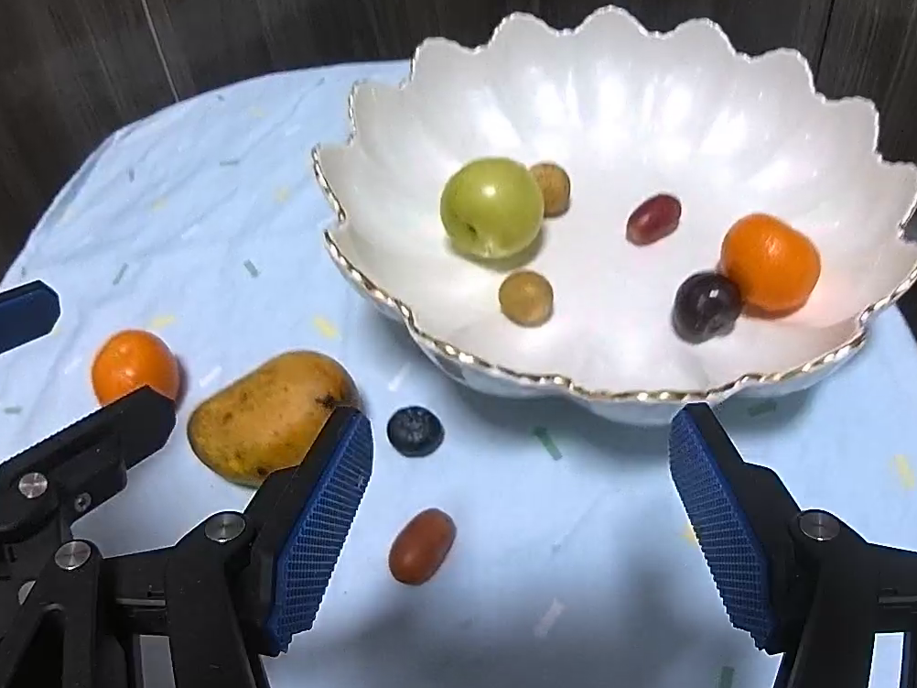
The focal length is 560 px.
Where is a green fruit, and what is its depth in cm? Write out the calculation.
Position in the image: (491, 207)
Edges: (439, 209), (543, 209)
Span in the image = 543 - 439 = 104 px
Actual span ≈ 4.7 cm
Distance from the camera = focal length · actual span / span in the image = 560 · 4.7 / 104 = 25.3 cm
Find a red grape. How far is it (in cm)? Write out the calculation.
Position in the image: (654, 221)
Edges: (625, 233), (681, 205)
Span in the image = √((681 - 625)² + (233 - 205)²) = 63 px
Actual span ≈ 3.2 cm
Distance from the camera = focal length · actual span / span in the image = 560 · 3.2 / 63 = 28.4 cm
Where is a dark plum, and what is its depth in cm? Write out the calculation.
Position in the image: (706, 308)
Edges: (694, 274), (714, 338)
Span in the image = √((714 - 694)² + (338 - 274)²) = 67 px
Actual span ≈ 2.8 cm
Distance from the camera = focal length · actual span / span in the image = 560 · 2.8 / 67 = 23.4 cm
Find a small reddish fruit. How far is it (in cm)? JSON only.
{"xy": [423, 546], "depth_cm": 17.4}
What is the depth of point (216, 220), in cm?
31.5
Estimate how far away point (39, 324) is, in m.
0.133
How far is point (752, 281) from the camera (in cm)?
22.2
